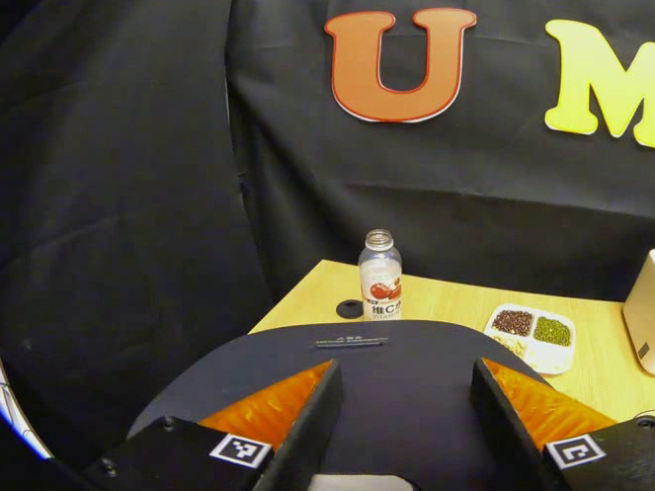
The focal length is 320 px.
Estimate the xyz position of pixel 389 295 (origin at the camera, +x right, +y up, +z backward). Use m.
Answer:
(0.088, -0.083, -0.445)

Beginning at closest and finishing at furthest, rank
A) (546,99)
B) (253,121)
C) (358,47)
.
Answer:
(546,99) → (358,47) → (253,121)

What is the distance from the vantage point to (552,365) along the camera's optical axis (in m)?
0.342

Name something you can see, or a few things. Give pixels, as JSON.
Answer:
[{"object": "dark round rice cooker lid", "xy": [390, 374]}]

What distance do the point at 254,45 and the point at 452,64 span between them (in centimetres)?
47.1

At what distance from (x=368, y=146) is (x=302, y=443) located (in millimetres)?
604

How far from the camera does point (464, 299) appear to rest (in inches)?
21.54

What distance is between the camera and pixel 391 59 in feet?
1.674

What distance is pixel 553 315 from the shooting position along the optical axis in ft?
1.415

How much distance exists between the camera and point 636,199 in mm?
397

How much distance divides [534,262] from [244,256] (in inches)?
28.43

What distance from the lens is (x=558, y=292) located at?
1.843ft

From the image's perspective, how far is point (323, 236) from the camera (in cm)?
78.1

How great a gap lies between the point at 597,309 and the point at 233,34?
1.100 meters

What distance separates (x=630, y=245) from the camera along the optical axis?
434 mm

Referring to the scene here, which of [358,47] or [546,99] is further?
[358,47]

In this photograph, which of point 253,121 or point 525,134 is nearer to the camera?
point 525,134

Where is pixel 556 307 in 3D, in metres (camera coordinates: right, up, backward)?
(0.421, -0.142, -0.467)
